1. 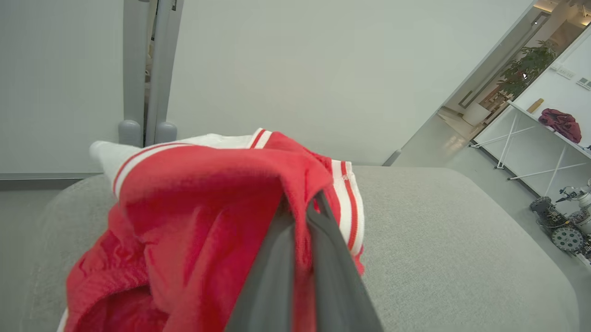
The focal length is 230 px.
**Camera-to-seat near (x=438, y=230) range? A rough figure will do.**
41 cm or so.

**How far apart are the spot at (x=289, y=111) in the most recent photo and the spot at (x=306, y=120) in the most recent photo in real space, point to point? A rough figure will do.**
~7 cm

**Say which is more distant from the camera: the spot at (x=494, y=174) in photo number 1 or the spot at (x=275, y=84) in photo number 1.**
I'd go with the spot at (x=494, y=174) in photo number 1.

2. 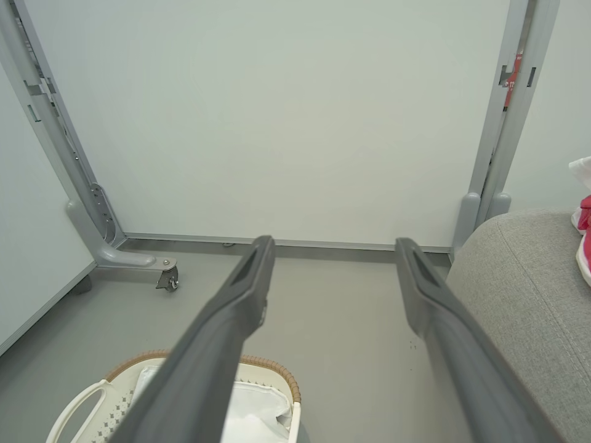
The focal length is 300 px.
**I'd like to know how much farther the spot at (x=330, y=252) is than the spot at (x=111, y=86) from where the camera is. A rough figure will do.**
It's 18 cm farther away.

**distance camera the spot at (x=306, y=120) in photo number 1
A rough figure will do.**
69 cm, roughly.

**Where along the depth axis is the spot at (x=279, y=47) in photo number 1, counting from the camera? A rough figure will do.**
51 cm, roughly.

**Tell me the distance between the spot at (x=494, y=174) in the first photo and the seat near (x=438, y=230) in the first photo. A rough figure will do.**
The distance is about 279 cm.

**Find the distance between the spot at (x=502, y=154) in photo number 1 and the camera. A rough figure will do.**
Around 267 cm.

